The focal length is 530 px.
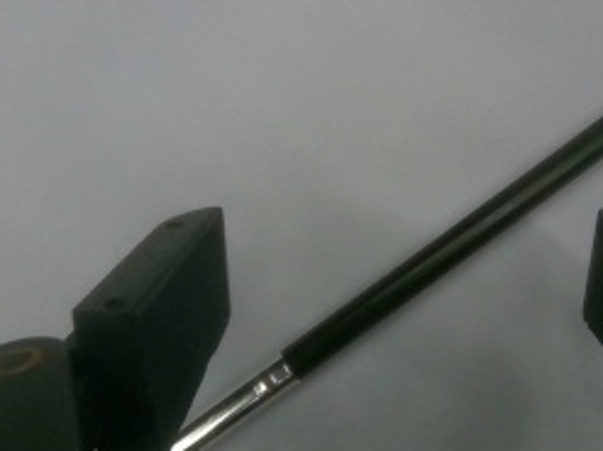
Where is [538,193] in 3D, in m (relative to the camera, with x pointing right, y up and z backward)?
(0.053, 0.007, -0.113)

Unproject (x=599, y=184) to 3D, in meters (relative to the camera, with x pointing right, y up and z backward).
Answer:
(0.068, 0.009, -0.113)

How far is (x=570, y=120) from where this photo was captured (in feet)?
0.38

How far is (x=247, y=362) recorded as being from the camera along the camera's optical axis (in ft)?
0.40

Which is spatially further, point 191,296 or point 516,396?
point 516,396

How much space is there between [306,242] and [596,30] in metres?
0.08

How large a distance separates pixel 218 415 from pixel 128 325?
65 millimetres

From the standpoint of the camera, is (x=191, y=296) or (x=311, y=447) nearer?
(x=191, y=296)

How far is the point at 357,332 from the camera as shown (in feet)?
0.39

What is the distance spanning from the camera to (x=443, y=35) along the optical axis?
0.389 feet

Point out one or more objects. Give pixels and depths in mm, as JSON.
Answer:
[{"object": "pen", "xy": [477, 230], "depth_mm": 114}]

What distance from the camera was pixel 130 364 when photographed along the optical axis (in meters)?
0.07

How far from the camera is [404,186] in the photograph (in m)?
0.12

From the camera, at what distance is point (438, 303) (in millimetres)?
118

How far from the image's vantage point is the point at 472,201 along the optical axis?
117 mm

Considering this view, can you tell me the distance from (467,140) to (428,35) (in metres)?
0.03

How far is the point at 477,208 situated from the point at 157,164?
0.244 feet
